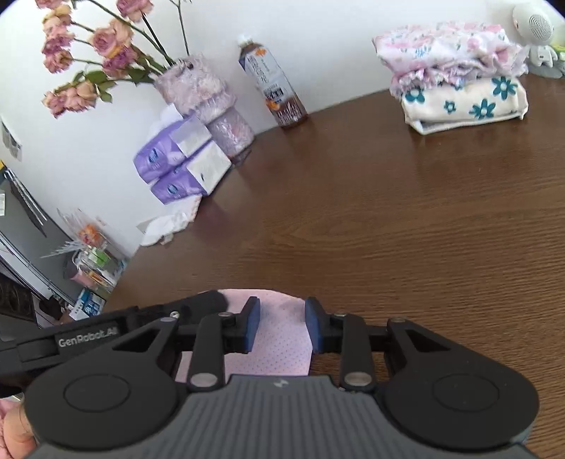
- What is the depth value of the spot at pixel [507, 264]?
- 12.6 centimetres
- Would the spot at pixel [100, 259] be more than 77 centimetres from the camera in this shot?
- yes
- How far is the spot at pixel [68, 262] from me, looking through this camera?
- 172.9 centimetres
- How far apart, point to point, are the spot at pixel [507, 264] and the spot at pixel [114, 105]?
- 98.2 centimetres
